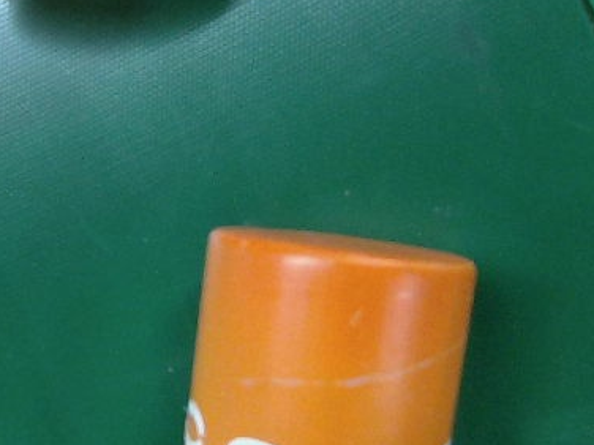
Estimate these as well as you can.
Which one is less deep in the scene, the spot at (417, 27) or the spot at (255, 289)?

the spot at (255, 289)

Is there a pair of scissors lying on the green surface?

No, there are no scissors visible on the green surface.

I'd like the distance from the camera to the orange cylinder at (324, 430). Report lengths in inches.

around 4.5 inches

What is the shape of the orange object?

The orange object is cylindrical.

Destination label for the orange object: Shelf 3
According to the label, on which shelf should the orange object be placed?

The orange object should be placed on shelf 3.

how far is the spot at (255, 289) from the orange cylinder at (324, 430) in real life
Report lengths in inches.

around 1.0 inches

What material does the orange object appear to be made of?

Apparently smooth plastic

